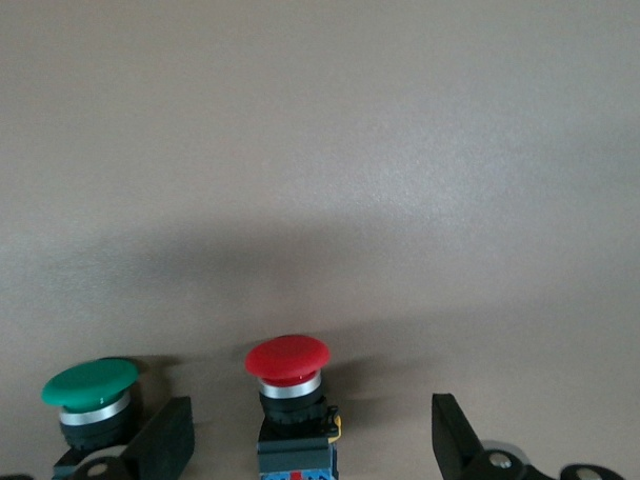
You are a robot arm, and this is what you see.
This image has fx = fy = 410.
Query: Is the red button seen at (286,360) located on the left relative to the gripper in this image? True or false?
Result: true
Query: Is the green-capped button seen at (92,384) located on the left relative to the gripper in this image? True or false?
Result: true
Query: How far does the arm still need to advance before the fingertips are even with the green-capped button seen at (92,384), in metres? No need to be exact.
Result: Close to 0.02 metres.
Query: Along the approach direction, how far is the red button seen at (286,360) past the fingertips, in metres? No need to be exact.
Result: The red button seen at (286,360) is 0.02 metres ahead.
